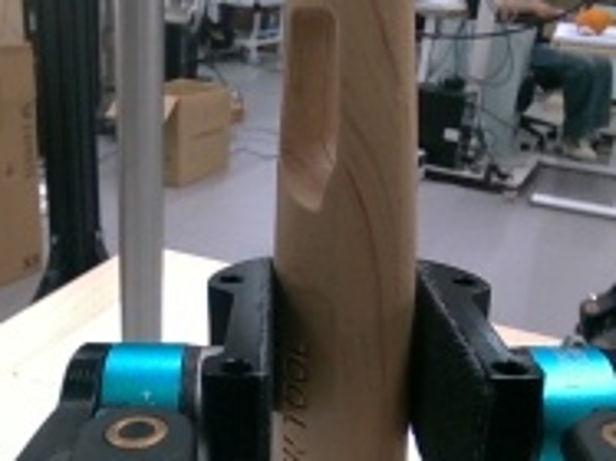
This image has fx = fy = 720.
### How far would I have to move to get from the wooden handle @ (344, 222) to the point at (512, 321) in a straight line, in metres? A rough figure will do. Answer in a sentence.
My estimate is 2.1 meters.

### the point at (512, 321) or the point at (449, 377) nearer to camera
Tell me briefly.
The point at (449, 377).

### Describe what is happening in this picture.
A black gripper with bright blue parts has its two jaws on either side of an upright wooden handle that has a long slot near the top. A pale tabletop and a silver metal pole are just behind it. Further back are cardboard boxes, cables, equipment and a seated person who is only partly in view.

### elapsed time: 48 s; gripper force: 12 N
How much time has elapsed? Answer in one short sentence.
The elapsed time is 48 seconds.

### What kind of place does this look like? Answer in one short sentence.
It looks like a lab or workshop with a smooth grey floor.

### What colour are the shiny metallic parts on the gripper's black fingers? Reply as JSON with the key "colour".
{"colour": "turquoise blue"}

